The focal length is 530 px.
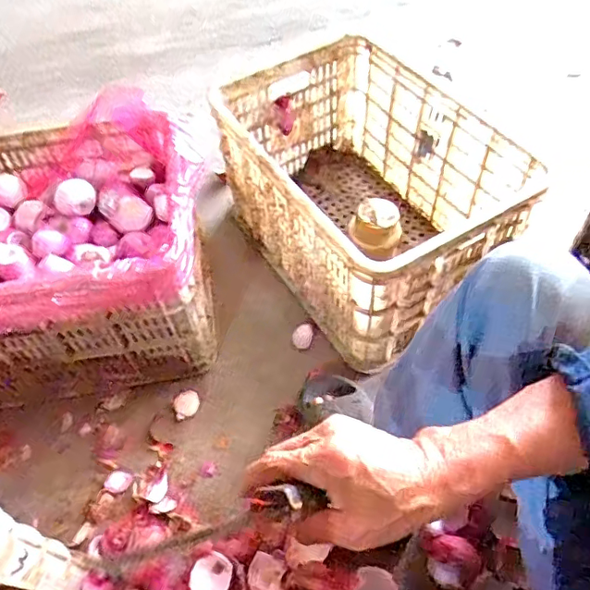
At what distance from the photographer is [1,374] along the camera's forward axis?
85.0 centimetres

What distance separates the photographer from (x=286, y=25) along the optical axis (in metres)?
1.622

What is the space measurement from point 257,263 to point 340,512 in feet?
2.609

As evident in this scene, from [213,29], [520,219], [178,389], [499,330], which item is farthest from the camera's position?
[213,29]

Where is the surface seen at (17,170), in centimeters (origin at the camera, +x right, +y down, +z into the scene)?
(-49.4, -22.1, 93.6)

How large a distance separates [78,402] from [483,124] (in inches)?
32.24

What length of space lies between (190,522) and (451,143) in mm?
776

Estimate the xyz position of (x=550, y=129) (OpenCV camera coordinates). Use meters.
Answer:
(0.351, -0.227, 0.723)

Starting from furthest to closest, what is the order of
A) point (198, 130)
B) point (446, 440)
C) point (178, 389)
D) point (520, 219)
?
point (198, 130) > point (178, 389) > point (520, 219) > point (446, 440)

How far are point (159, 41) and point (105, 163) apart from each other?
3.880 ft

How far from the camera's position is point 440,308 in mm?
562

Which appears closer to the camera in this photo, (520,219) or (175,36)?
(520,219)

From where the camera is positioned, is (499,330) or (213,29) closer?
(499,330)

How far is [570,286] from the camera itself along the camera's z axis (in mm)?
447

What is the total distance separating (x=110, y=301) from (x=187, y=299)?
4.26 inches

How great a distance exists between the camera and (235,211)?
1093mm

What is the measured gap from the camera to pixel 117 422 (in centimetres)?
88.4

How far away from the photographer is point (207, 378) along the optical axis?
3.079 ft

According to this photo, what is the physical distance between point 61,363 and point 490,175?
787 mm

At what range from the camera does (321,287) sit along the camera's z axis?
0.893m

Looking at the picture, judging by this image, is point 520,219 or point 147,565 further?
point 520,219

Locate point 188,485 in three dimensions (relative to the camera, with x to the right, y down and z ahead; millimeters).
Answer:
(-166, 296, 820)

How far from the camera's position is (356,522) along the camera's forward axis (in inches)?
12.95
